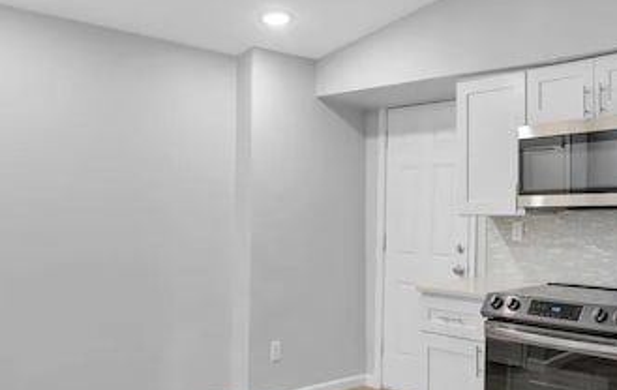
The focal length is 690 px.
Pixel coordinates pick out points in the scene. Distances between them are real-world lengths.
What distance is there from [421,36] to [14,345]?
2691 millimetres

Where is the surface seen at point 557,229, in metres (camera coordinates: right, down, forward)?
(1.36, 0.19, 3.61)

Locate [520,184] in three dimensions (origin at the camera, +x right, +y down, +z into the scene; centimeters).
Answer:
(106, -5, 334)

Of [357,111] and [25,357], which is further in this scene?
[357,111]

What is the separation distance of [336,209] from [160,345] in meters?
1.44

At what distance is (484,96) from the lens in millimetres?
3595

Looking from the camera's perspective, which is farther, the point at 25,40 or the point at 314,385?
the point at 314,385

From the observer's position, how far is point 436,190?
14.9ft

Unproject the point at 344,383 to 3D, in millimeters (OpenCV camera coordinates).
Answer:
(260, 1320, 4837)

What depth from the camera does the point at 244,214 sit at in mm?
4417

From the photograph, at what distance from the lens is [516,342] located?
300cm

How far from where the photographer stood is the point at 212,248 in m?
4.45

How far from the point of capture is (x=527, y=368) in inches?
116

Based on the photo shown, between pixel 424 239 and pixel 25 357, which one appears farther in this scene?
pixel 424 239

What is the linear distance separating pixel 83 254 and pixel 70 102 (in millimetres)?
823

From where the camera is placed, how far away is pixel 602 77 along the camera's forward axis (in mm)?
3054

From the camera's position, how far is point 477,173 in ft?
11.9

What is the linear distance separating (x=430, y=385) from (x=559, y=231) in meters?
1.08

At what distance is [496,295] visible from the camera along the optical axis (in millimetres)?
3089

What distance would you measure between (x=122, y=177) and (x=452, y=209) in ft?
6.66

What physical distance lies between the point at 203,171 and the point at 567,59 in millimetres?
2302
